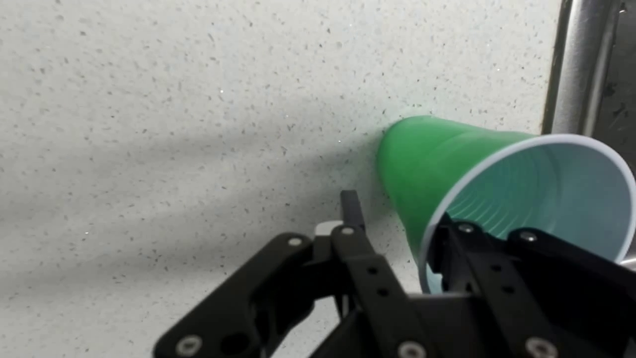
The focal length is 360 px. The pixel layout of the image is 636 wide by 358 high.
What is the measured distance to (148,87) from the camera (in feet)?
0.678

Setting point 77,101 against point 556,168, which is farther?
point 77,101

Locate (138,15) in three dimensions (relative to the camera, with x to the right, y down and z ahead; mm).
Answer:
(-97, -85, 193)

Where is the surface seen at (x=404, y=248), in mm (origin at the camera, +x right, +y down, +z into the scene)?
(65, 58, 282)

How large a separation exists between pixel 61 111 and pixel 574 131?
1.122 feet

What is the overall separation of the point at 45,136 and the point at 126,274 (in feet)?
0.330

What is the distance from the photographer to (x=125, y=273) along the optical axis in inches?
9.69

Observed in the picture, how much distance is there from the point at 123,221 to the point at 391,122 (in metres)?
0.185

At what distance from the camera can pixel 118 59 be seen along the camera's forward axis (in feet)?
0.652

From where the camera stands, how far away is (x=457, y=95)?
0.243m

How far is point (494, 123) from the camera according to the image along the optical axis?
0.840 feet

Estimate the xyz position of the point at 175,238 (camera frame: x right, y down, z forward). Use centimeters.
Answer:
(-9.8, 4.3, 24.3)

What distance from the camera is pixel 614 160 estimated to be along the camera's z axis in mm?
137

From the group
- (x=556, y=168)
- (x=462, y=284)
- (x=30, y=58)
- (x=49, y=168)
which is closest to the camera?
(x=462, y=284)

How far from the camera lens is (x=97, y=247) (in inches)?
9.28

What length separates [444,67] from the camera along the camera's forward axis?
0.234 m

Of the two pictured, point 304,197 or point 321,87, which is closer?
point 321,87

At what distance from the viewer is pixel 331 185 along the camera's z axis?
0.250 m

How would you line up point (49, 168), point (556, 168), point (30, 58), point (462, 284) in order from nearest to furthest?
point (462, 284), point (556, 168), point (30, 58), point (49, 168)

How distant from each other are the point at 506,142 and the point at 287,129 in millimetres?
133

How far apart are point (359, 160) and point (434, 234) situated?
116 mm

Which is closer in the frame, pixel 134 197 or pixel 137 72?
pixel 137 72
